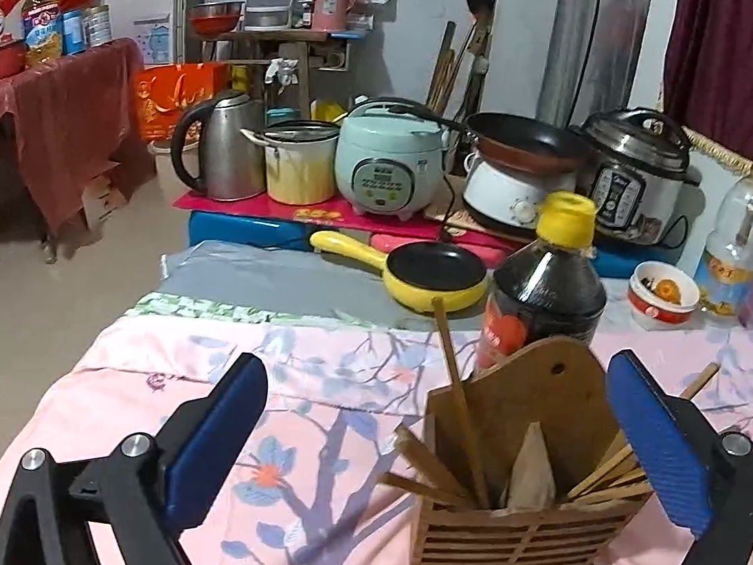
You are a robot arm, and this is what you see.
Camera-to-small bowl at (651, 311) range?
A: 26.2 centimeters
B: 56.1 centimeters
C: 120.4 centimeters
B: 56.1 centimeters
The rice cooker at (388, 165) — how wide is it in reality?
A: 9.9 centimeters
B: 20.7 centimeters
B: 20.7 centimeters
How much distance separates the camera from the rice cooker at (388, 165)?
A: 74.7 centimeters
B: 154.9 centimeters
A: 74.7 centimeters
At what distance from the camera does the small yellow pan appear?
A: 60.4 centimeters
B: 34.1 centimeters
A: 60.4 centimeters
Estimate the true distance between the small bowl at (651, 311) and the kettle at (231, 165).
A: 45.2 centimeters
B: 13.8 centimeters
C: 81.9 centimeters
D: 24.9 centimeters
C: 81.9 centimeters
